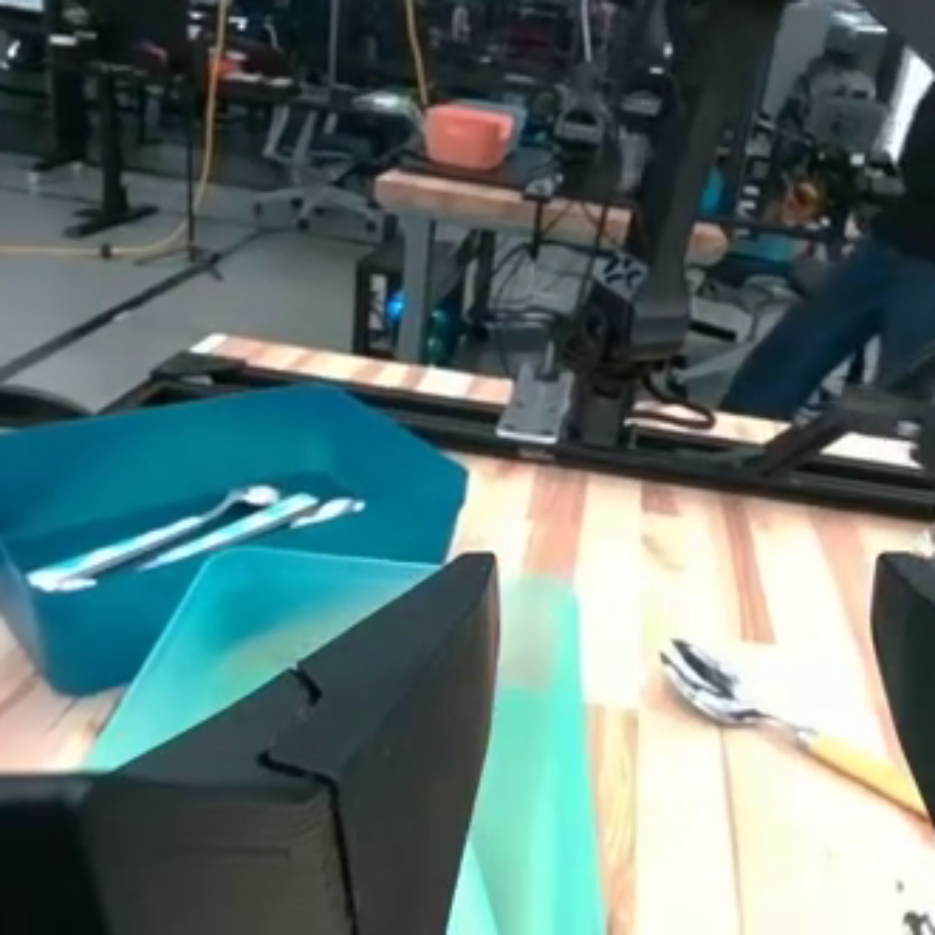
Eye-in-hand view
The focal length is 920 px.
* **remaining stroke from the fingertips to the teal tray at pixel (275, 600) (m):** 0.310
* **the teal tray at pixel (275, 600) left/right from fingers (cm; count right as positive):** -17.7
